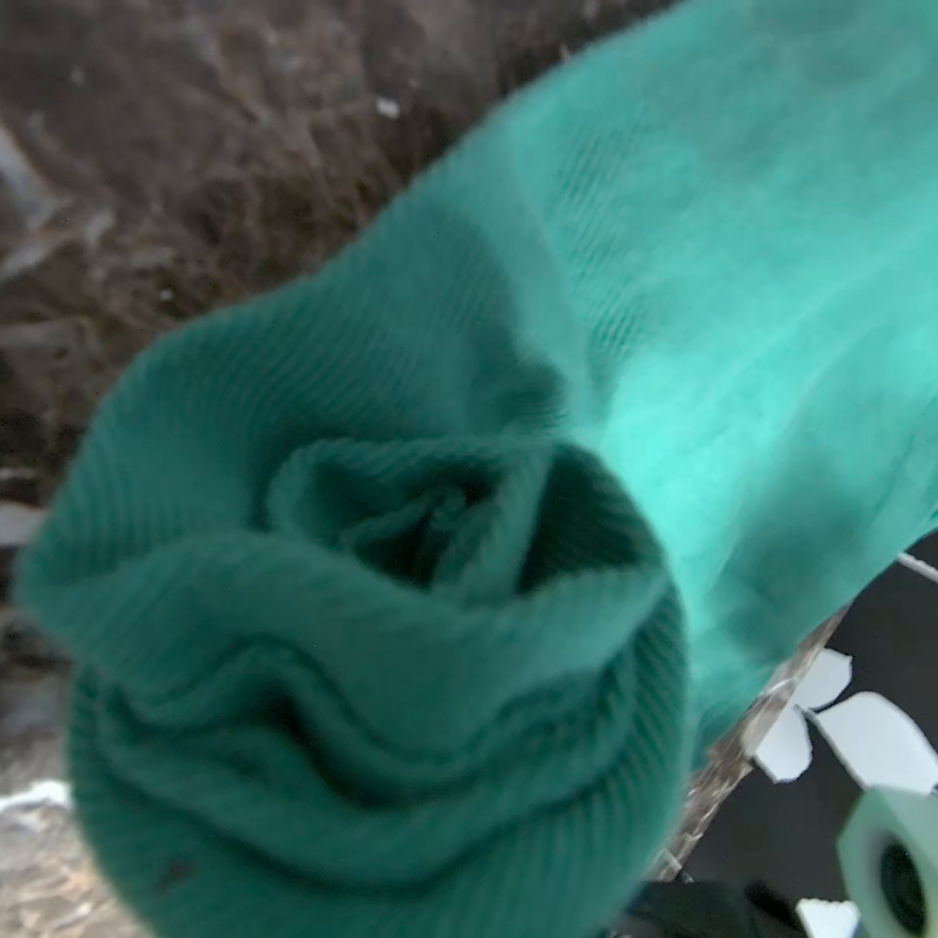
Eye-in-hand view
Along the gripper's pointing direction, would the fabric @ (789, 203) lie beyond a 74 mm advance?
No

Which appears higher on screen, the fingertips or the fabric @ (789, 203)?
The fabric @ (789, 203)

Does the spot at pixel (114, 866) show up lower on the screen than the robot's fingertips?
Yes

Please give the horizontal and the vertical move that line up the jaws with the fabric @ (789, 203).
Right by 71 mm, then up by 83 mm

